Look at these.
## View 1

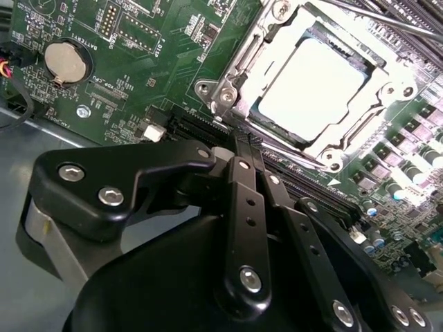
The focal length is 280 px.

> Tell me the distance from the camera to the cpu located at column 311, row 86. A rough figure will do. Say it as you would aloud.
Fourteen centimetres.
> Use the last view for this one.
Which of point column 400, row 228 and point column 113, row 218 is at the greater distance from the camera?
Point column 400, row 228.
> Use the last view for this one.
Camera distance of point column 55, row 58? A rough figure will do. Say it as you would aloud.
Thirteen centimetres.
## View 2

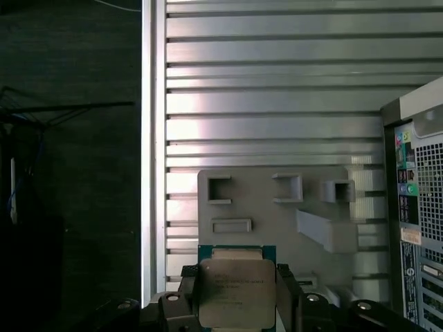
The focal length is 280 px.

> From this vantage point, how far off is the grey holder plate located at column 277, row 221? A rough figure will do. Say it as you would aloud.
Thirty-nine centimetres.
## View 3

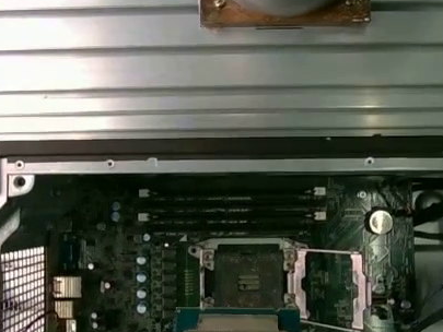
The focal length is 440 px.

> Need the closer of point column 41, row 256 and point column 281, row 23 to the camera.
Point column 41, row 256.
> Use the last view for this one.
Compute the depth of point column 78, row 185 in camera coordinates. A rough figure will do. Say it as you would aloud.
Thirty-seven centimetres.
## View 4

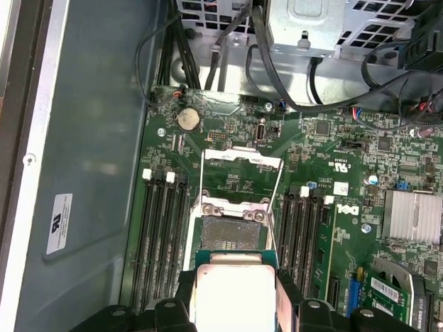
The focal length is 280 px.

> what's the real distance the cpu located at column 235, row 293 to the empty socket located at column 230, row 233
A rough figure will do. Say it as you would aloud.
Eleven centimetres.
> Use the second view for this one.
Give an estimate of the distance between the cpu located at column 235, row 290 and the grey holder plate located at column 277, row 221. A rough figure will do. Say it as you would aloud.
Twenty-five centimetres.
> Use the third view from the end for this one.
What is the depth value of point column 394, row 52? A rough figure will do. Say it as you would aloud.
Forty-one centimetres.
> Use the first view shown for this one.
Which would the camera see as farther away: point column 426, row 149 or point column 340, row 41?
Point column 426, row 149.
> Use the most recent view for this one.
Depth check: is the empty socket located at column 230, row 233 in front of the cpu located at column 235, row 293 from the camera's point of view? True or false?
False.
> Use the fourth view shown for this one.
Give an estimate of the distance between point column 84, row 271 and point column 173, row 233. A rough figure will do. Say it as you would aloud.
Nine centimetres.
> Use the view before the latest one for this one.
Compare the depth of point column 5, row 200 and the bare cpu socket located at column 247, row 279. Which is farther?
The bare cpu socket located at column 247, row 279.
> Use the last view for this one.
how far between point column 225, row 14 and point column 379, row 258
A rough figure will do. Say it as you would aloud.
Twenty-four centimetres.
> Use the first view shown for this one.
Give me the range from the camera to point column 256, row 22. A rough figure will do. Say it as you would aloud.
Thirteen centimetres.
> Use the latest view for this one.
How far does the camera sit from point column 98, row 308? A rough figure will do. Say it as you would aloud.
Twenty-one centimetres.
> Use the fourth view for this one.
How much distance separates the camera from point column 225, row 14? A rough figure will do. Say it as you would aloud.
Twenty-five centimetres.
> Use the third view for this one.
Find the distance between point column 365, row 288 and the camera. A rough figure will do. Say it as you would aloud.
Thirty-two centimetres.
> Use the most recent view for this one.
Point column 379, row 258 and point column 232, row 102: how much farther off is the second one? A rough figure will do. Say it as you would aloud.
Four centimetres.
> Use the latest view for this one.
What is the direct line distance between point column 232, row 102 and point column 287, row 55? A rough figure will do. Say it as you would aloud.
Eight centimetres.
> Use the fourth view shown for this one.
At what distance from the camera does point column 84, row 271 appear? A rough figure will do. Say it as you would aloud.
Eighteen centimetres.
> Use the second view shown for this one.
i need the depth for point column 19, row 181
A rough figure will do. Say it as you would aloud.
One hundred five centimetres.
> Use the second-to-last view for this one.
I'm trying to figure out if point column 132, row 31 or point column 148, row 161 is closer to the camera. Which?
Point column 148, row 161.
